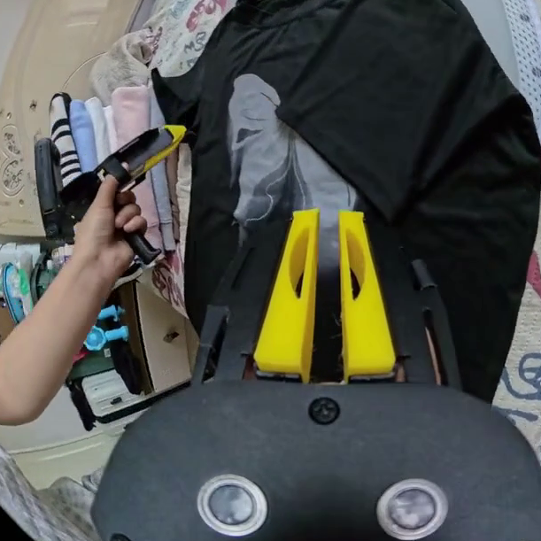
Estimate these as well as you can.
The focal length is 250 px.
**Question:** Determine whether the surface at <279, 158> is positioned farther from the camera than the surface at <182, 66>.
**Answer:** no

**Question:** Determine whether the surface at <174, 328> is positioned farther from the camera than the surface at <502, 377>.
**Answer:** yes

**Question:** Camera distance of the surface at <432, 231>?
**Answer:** 24.3 cm

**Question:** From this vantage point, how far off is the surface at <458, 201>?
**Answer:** 21.3 cm

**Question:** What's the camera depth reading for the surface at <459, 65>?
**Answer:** 15.1 cm

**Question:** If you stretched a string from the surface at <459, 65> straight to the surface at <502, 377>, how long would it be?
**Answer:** 41.3 cm

